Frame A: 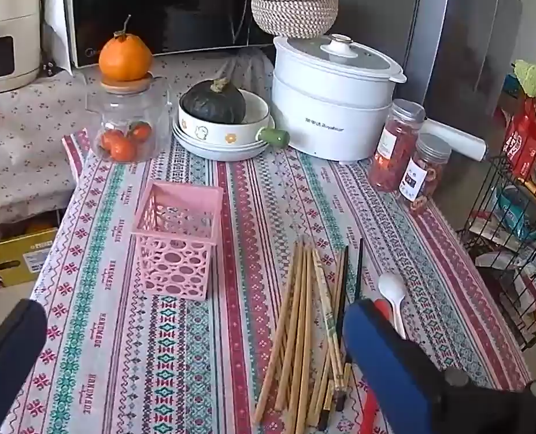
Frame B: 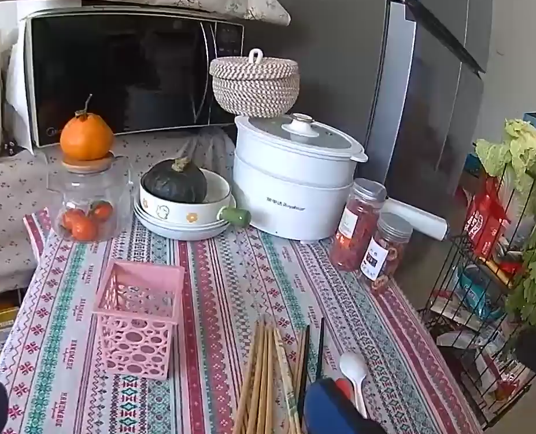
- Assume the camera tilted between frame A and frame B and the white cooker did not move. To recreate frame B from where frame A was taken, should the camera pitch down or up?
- up
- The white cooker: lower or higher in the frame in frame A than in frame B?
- higher
